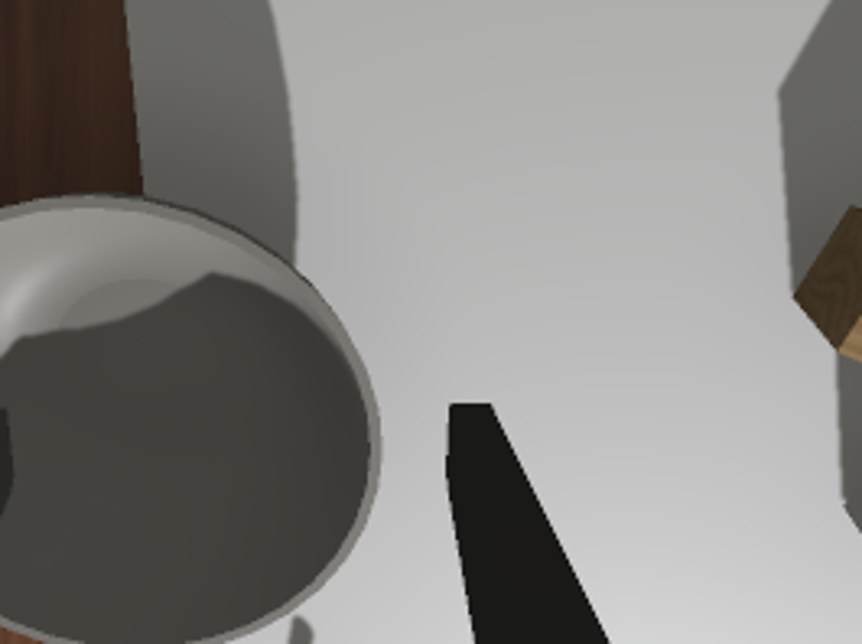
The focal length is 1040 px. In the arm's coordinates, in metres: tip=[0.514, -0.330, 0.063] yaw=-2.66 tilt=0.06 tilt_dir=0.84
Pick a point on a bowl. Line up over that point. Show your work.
Bowl: pixel (128, 417)
Where the gripper would land: (308, 96)
Offset right in the picture: about -0.052 m
Offset up in the picture: about -0.098 m
Picture right, in the arm's axes = (cos(yaw), sin(yaw)) = (cos(-2.66), sin(-2.66)) = (-0.886, -0.463)
Picture up, in the arm's axes = (-sin(yaw), cos(yaw)) = (0.463, -0.886)
Move = offset right * picture right + offset up * picture up = -0.052 * (-0.886, -0.463) + (-0.098) * (0.463, -0.886) = (0.001, 0.111) m
Goal = tip + move = (0.514, -0.330) + (0.001, 0.111) = (0.515, -0.219) m
Distance to move = sqrt(0.001^2 + 0.111^2) = 0.111 m
Lined up to begin with (within 0.02 m)? 0.111 >= 0.02, so no
